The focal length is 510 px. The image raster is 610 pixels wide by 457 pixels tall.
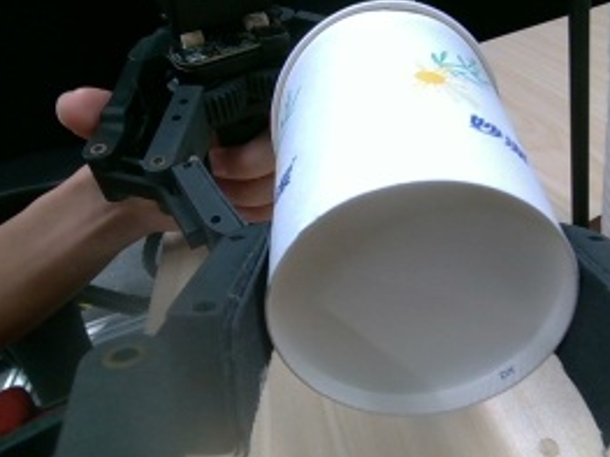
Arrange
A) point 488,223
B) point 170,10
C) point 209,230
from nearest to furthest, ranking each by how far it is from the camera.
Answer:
1. point 488,223
2. point 209,230
3. point 170,10

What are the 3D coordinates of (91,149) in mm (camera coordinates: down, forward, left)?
(-26, 172, 68)

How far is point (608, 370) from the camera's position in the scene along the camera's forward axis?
0.230ft

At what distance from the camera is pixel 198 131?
186mm

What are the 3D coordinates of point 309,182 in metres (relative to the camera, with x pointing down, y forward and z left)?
(-0.007, 0.072, -0.001)

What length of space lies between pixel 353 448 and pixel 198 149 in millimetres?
118

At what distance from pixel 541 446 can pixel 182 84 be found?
180mm

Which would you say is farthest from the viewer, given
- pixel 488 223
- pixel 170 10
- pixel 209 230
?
pixel 170 10

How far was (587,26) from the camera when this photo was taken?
0.492 feet

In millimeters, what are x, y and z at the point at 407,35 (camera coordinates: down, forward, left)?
(-36, 94, -19)

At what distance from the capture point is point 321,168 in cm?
7.2

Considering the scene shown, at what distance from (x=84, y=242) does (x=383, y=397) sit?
0.253 metres

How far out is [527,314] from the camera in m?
0.073

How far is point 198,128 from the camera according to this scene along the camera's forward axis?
18.6cm

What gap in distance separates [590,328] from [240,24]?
0.590 feet

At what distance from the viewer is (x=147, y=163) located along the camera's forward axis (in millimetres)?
164

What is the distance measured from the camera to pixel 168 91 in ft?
0.679

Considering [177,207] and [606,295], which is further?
[177,207]

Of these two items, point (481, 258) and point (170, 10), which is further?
point (170, 10)

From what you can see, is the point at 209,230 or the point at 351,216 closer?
the point at 351,216

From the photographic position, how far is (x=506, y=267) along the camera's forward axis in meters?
0.068

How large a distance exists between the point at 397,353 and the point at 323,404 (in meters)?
0.125

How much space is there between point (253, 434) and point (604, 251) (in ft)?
0.498
